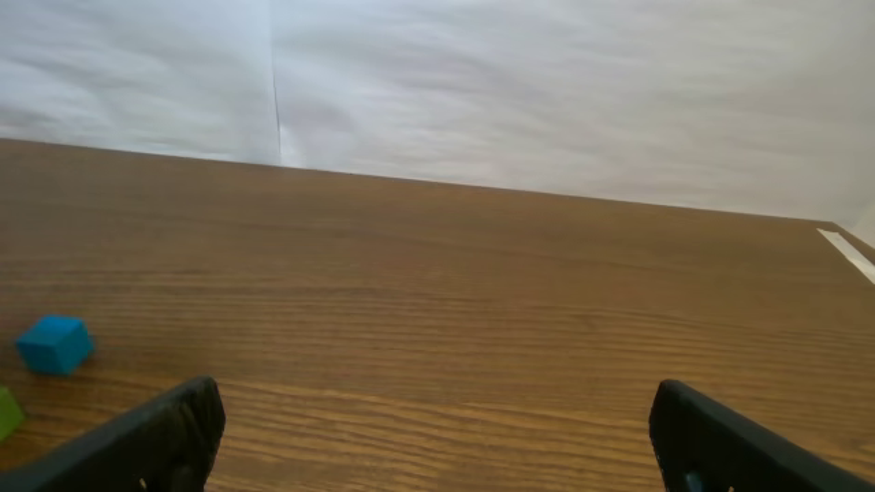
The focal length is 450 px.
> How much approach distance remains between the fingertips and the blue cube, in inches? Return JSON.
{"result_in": 5.9}
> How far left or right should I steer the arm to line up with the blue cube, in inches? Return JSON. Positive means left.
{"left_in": 9.9}
